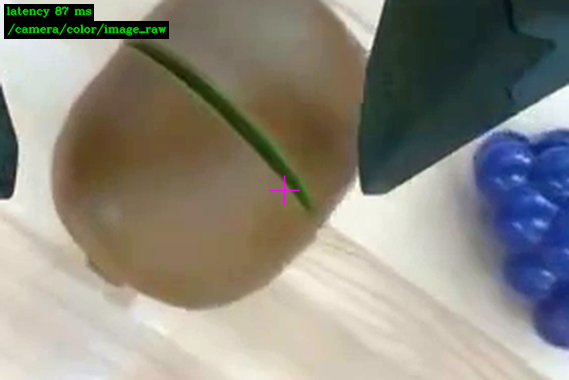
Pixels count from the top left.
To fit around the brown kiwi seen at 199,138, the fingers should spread 6.4cm.
